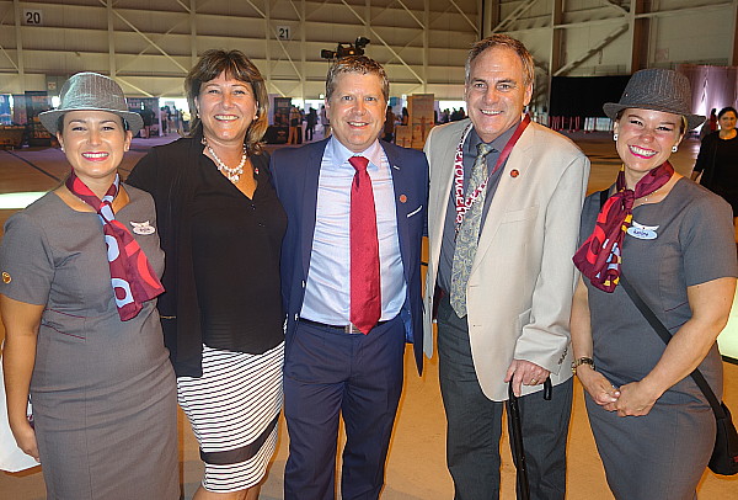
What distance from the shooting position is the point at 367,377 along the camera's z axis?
2412 mm

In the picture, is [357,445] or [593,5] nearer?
[357,445]

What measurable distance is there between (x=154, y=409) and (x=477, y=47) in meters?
1.60

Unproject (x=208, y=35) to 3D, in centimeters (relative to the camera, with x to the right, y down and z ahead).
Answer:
(-590, -789, 2391)

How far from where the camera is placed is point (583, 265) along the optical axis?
6.67ft

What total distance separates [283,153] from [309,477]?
1224 mm

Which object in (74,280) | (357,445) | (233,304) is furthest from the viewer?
(357,445)

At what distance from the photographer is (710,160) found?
7133 millimetres

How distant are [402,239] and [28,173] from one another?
1427 cm

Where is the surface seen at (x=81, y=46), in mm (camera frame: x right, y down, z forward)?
(-9892, -7011, 22391)

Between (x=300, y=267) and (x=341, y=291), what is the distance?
17 centimetres

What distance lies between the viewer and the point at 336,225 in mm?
2322

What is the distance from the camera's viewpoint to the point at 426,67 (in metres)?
27.3

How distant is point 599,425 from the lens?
2.12 m

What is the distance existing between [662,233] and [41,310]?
1.75m

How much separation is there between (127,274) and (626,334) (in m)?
1.48

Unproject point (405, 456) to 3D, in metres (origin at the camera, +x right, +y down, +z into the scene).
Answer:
(0.18, 1.04, 3.29)

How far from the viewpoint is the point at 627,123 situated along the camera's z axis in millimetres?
2002

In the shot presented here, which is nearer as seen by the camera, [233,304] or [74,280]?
[74,280]

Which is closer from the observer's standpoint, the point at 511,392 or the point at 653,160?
the point at 653,160

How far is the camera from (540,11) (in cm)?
2714

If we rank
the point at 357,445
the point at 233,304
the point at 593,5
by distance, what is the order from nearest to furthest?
the point at 233,304, the point at 357,445, the point at 593,5

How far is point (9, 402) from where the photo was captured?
1.80 metres
